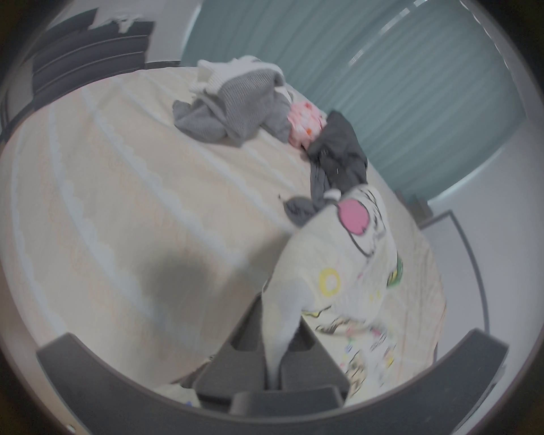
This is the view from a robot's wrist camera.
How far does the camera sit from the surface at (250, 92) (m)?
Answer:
0.153
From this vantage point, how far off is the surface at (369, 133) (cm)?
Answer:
112.3
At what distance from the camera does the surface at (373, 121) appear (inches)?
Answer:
40.6
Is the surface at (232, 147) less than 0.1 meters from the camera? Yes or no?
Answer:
No.
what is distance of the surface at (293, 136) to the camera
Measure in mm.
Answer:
299
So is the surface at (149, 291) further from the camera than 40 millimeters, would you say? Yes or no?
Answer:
Yes.
